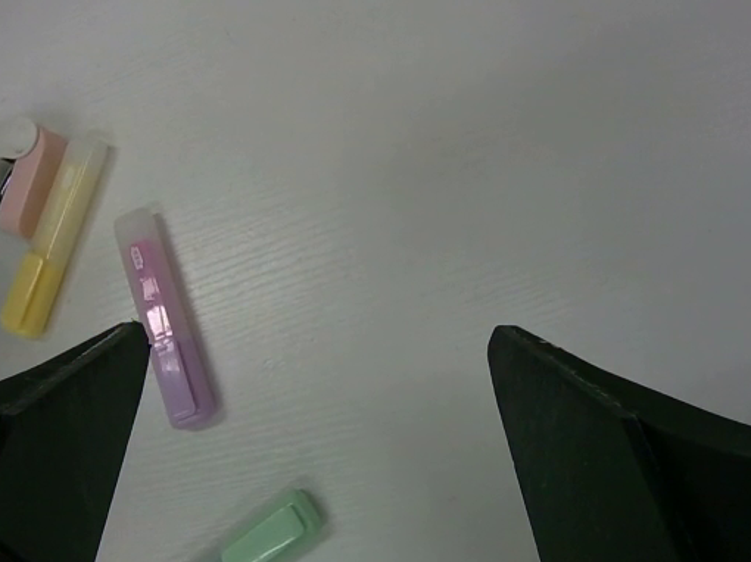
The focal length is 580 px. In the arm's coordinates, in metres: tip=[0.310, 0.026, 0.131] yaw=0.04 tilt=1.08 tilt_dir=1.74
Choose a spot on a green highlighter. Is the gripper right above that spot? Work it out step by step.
Green highlighter: pixel (233, 553)
Spot straight below the gripper: (383, 357)
Offset right in the picture ~ -0.068 m
Offset up in the picture ~ -0.087 m
Picture right, in the arm's axes = (cos(yaw), sin(yaw)) = (cos(0.04), sin(0.04)) = (0.999, 0.040)
Picture up, in the arm's axes = (-sin(yaw), cos(yaw)) = (-0.040, 0.999)
Move = offset right * picture right + offset up * picture up = -0.068 * (0.999, 0.040) + (-0.087) * (-0.040, 0.999) = (-0.064, -0.090) m
New position = tip + move = (0.310, 0.026) + (-0.064, -0.090) = (0.246, -0.064) m
Length of the move = sqrt((-0.064)**2 + (-0.090)**2) = 0.110 m
Lined up (within 0.02 m)? 0.110 >= 0.02, so no
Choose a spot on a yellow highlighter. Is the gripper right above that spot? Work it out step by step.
Yellow highlighter: pixel (56, 259)
Spot straight below the gripper: (383, 357)
Offset right in the picture ~ -0.177 m
Offset up in the picture ~ 0.054 m
Picture right, in the arm's axes = (cos(yaw), sin(yaw)) = (cos(0.04), sin(0.04)) = (0.999, 0.040)
Picture up, in the arm's axes = (-sin(yaw), cos(yaw)) = (-0.040, 0.999)
Move = offset right * picture right + offset up * picture up = -0.177 * (0.999, 0.040) + 0.054 * (-0.040, 0.999) = (-0.179, 0.047) m
New position = tip + move = (0.310, 0.026) + (-0.179, 0.047) = (0.131, 0.073) m
Length of the move = sqrt((-0.179)**2 + 0.047**2) = 0.185 m
Lined up (within 0.02 m)? 0.185 >= 0.02, so no
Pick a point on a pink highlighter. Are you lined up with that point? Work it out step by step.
Pink highlighter: pixel (168, 318)
Spot straight below the gripper: (383, 357)
Offset right in the picture ~ -0.105 m
Offset up in the picture ~ 0.020 m
Picture right, in the arm's axes = (cos(yaw), sin(yaw)) = (cos(0.04), sin(0.04)) = (0.999, 0.040)
Picture up, in the arm's axes = (-sin(yaw), cos(yaw)) = (-0.040, 0.999)
Move = offset right * picture right + offset up * picture up = -0.105 * (0.999, 0.040) + 0.020 * (-0.040, 0.999) = (-0.106, 0.016) m
New position = tip + move = (0.310, 0.026) + (-0.106, 0.016) = (0.204, 0.042) m
Length of the move = sqrt((-0.106)**2 + 0.016**2) = 0.107 m
Lined up (within 0.02 m)? 0.107 >= 0.02, so no
